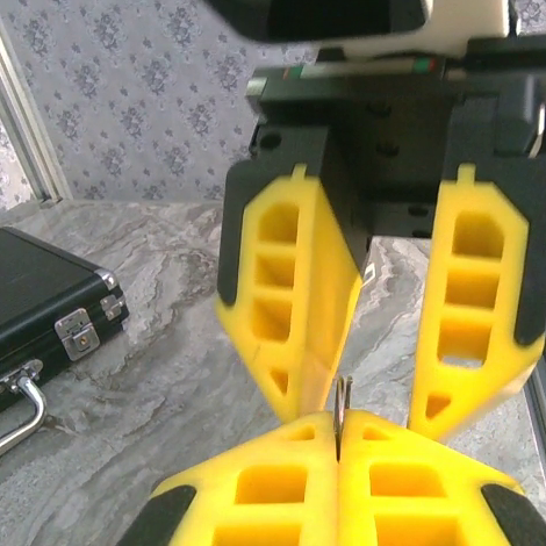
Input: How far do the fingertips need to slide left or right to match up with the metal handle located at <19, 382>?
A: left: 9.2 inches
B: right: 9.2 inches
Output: A
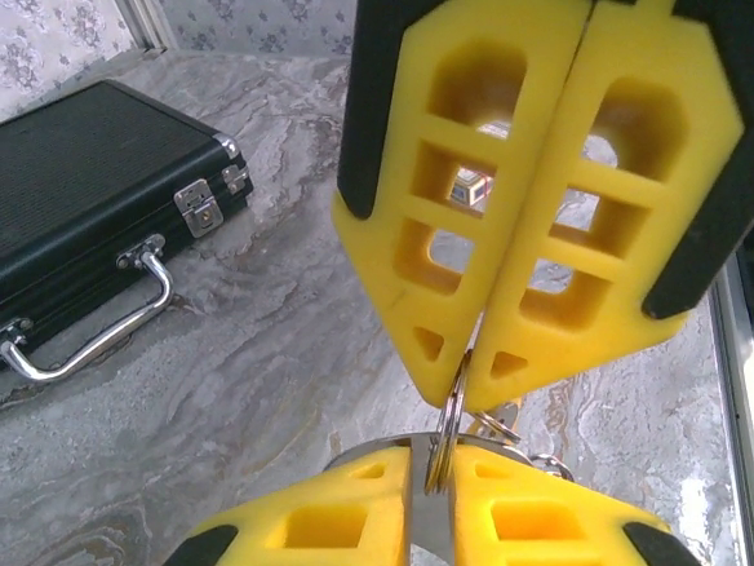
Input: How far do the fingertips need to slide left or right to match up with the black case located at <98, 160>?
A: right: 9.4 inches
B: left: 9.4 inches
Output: B
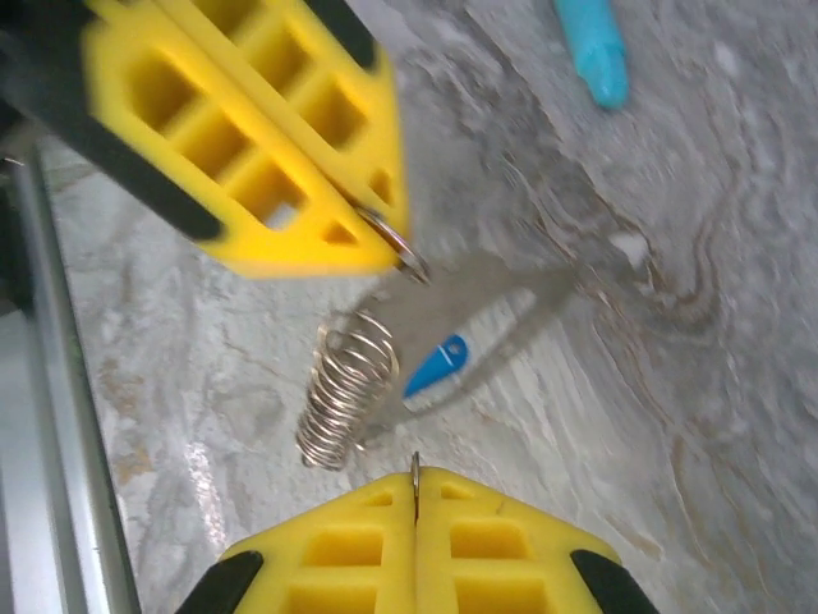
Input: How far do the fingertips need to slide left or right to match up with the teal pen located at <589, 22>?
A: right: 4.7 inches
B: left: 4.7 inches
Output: A
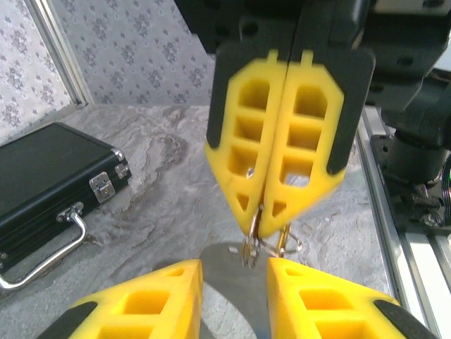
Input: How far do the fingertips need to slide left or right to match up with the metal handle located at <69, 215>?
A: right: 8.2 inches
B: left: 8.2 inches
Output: B
